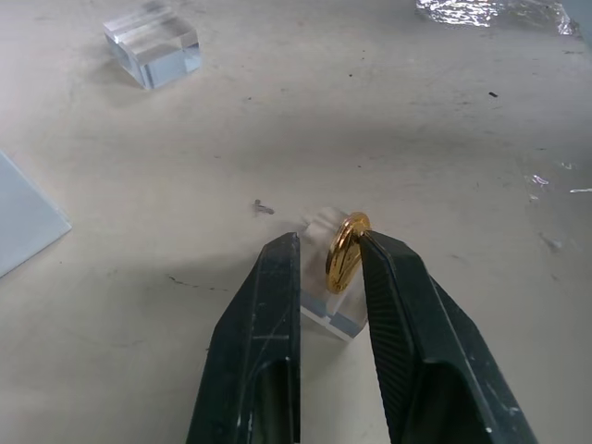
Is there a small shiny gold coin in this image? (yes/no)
yes

